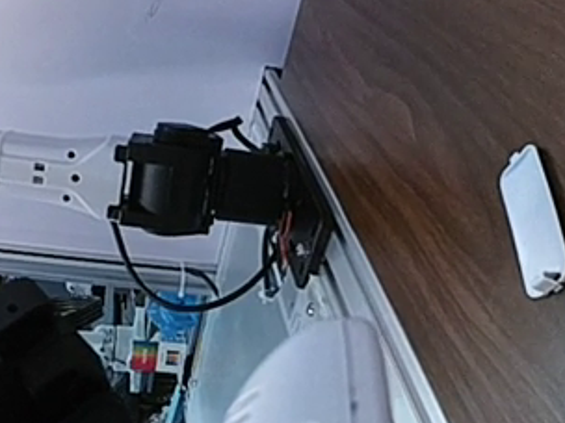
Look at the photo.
how far away is point column 491, row 102 from point column 287, row 210
Use m. Just the number. -> 0.264
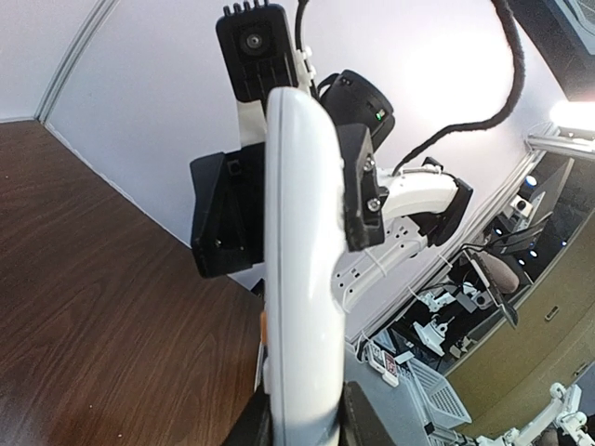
how far away is point column 413, row 320 from point column 460, row 181
Use m. Just the number. -> 1.015
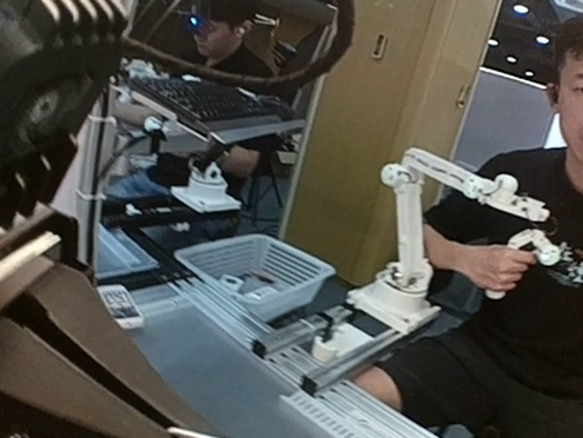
how far away is point column 209, row 249 from point column 272, row 340
Use m. Just the number. -> 0.414
